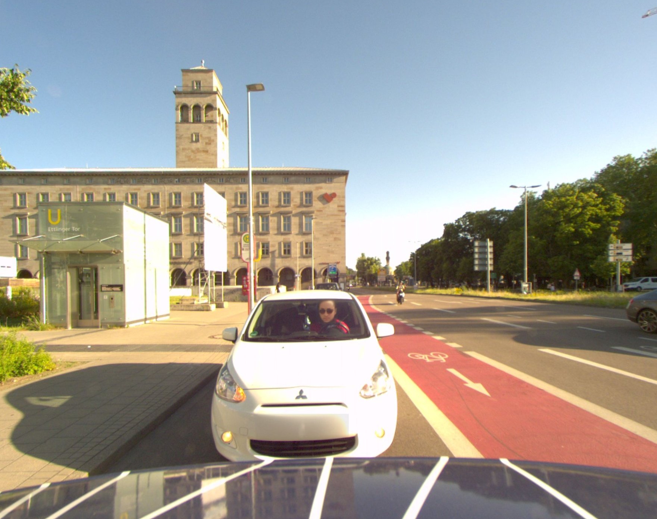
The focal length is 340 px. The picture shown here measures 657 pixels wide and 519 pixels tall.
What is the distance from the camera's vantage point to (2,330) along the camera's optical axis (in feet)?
37.4

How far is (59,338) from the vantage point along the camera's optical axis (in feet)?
32.7

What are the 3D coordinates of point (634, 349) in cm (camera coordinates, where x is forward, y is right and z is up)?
(742, 685, -203)

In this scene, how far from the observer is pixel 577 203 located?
175 feet

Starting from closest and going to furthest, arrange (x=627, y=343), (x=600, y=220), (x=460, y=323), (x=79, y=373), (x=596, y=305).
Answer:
(x=79, y=373), (x=627, y=343), (x=460, y=323), (x=596, y=305), (x=600, y=220)

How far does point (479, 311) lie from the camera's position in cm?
1717

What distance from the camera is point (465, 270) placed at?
72377 millimetres

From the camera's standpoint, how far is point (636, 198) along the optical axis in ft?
195

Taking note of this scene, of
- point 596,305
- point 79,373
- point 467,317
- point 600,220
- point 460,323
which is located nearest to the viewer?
point 79,373

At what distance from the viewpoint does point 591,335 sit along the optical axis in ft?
30.7

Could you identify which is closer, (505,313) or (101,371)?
(101,371)

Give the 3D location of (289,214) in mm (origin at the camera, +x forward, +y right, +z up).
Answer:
(56674, -6443, 7252)

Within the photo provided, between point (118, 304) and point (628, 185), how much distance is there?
267 feet

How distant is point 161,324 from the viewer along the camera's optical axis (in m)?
13.1

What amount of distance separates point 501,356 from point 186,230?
56359mm

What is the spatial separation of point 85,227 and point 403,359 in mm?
11031

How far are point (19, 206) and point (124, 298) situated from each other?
63012 mm

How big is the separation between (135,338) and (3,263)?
52.0m

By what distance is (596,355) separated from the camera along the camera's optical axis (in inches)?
278

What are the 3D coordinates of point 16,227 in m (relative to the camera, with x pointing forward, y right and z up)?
(55.96, -50.69, 4.95)

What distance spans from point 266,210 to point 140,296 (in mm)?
45228

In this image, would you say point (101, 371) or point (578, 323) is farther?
point (578, 323)

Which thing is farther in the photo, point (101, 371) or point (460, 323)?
point (460, 323)
